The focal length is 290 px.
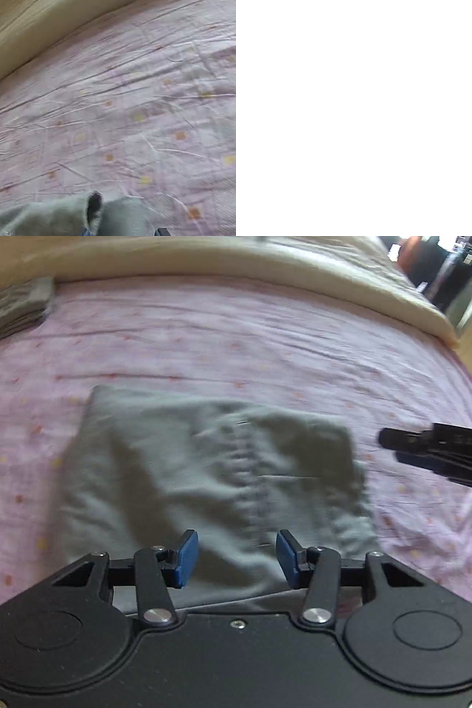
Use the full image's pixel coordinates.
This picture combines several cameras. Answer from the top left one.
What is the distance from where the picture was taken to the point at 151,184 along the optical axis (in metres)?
0.264

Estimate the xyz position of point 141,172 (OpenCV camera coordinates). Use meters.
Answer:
(0.023, 0.052, 0.282)

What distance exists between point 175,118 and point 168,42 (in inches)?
5.88

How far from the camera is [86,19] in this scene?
0.598 meters

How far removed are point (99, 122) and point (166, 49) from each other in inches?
5.39

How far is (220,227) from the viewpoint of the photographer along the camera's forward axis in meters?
0.202

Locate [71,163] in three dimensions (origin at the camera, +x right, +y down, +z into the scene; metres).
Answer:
(-0.054, 0.052, 0.344)

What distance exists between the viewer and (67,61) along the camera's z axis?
0.536 m

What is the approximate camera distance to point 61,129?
39.9 centimetres

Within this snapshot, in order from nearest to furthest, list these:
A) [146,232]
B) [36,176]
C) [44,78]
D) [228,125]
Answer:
[146,232]
[228,125]
[36,176]
[44,78]

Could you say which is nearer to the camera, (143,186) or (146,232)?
(146,232)

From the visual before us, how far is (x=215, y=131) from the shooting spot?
0.880 feet

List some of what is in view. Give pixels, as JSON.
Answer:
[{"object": "pants", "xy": [46, 225]}]

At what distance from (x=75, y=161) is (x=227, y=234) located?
20.1cm

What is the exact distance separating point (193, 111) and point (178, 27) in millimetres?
179

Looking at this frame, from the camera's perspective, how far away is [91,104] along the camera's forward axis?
40.1 centimetres

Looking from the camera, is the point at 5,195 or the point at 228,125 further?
the point at 5,195

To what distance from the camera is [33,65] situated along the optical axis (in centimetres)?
62.2
